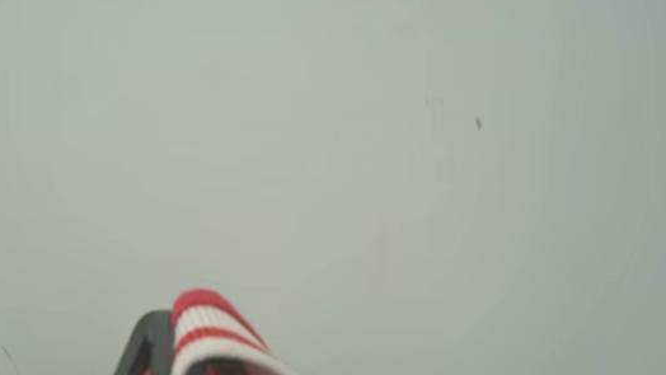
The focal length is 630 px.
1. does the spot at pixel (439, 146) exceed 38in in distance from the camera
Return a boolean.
False
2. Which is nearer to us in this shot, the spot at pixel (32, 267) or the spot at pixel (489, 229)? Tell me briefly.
The spot at pixel (489, 229) is nearer the lens.
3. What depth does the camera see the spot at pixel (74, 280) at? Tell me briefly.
The spot at pixel (74, 280) sits about 34in away.
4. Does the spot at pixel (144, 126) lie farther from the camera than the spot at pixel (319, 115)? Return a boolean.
True
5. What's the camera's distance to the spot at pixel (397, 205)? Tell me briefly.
Depth: 23in.
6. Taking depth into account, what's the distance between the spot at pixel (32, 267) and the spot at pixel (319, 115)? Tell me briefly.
I'd say 24in.
